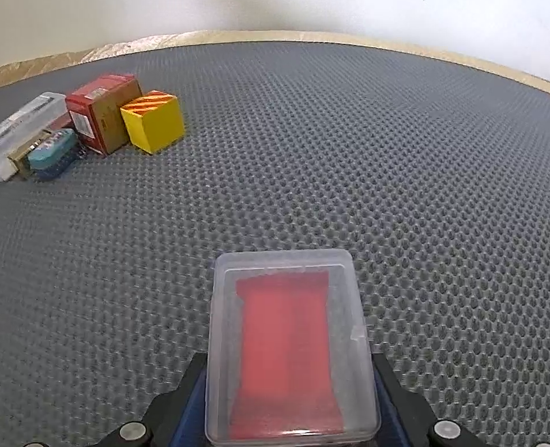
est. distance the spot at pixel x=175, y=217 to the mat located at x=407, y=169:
14.0 cm
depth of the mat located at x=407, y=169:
20.7 cm
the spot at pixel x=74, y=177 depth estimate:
23.0 cm
